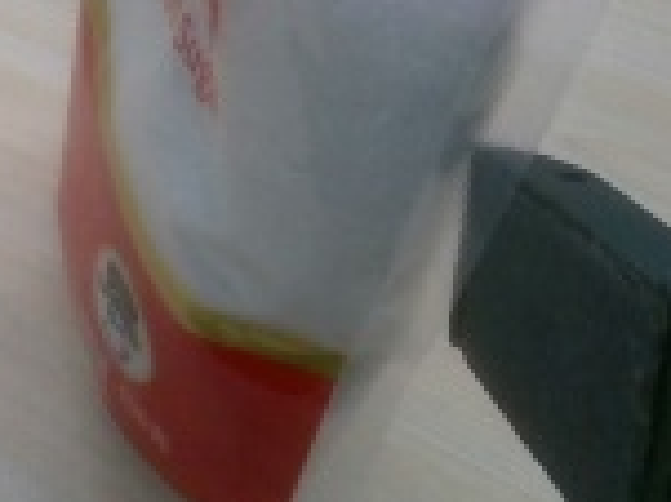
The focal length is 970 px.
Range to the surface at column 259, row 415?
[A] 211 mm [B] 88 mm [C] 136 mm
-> C
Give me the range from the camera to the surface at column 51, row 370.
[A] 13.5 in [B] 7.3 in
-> B
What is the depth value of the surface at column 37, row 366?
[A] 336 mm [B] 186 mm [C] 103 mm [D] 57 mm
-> B
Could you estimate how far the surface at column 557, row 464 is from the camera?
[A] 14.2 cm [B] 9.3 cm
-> B
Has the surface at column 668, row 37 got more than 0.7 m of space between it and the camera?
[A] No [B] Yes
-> A
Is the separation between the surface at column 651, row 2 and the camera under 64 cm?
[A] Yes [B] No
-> A
